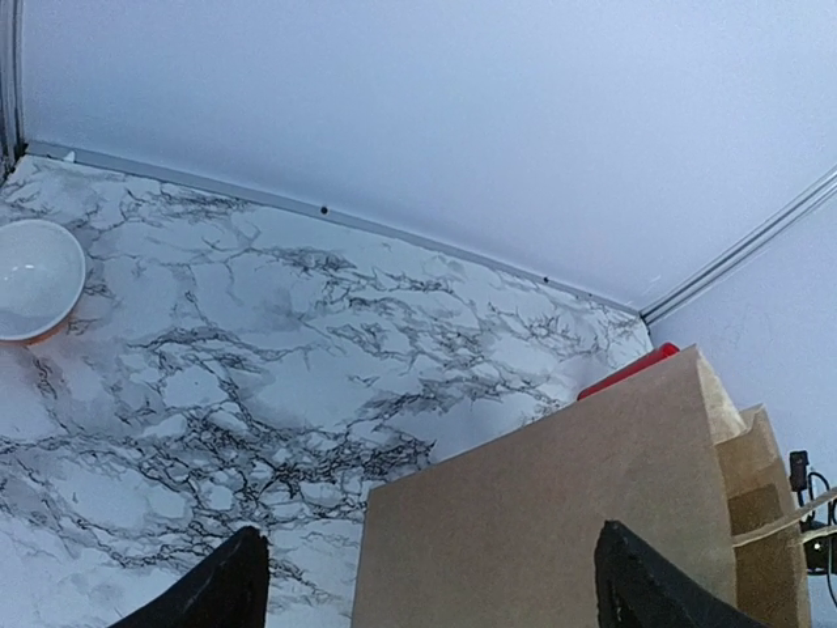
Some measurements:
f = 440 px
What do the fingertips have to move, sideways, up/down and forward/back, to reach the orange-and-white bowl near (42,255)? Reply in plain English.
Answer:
To get to the orange-and-white bowl near (42,255): 33.8 cm left, 2.3 cm up and 21.8 cm forward.
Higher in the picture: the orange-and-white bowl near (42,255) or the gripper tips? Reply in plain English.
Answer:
In the picture, the orange-and-white bowl near (42,255) appears higher than the gripper tips.
